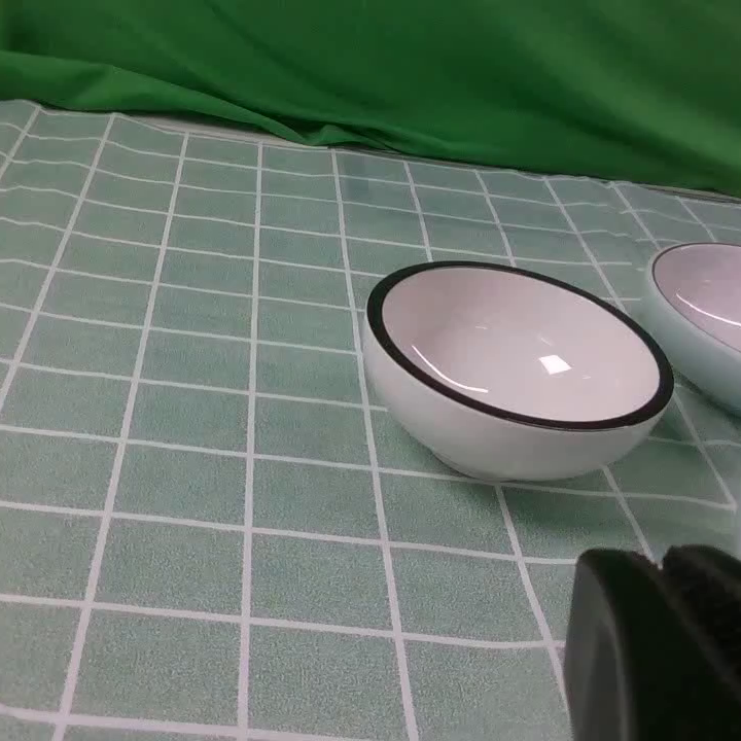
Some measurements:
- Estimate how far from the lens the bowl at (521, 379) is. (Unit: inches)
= 15.0
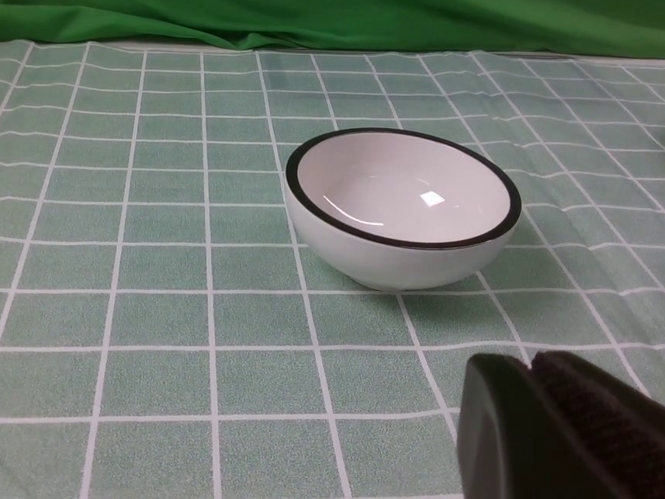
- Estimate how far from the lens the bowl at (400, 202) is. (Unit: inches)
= 15.0
